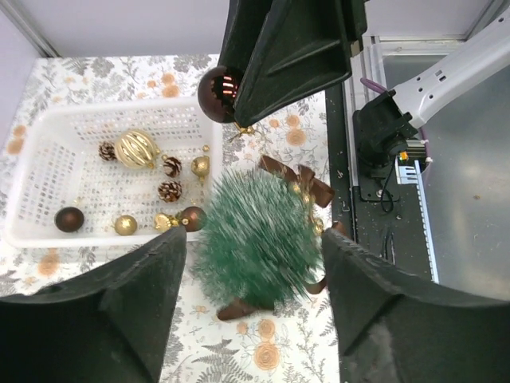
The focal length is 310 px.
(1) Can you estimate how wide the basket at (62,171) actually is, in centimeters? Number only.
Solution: 35.5
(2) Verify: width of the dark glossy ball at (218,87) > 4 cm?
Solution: no
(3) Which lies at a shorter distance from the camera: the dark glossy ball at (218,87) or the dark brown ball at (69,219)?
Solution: dark glossy ball
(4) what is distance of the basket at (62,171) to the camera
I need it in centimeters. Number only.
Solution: 62.4
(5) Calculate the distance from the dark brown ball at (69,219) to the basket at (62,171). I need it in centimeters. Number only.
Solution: 12.8
